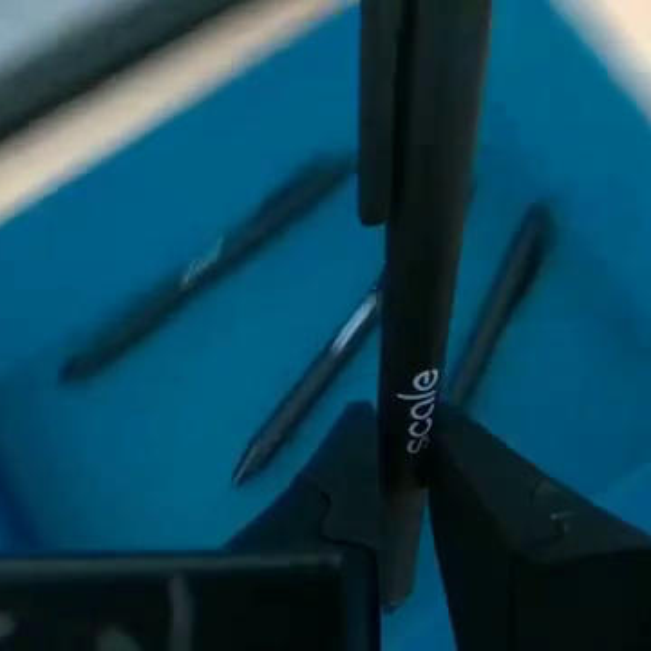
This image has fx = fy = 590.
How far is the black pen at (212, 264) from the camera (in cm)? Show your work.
Physical span ≈ 14.9 cm
Endpoints: (67, 380), (348, 156)
Span in pixels = √((348 - 67)² + (380 - 156)²) = 359 px
Depth = focal length · physical span / span in pixels = 590 · 14.9 / 359 = 24.5 cm
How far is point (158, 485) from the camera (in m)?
0.229
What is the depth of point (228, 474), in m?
0.228
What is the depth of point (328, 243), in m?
0.243
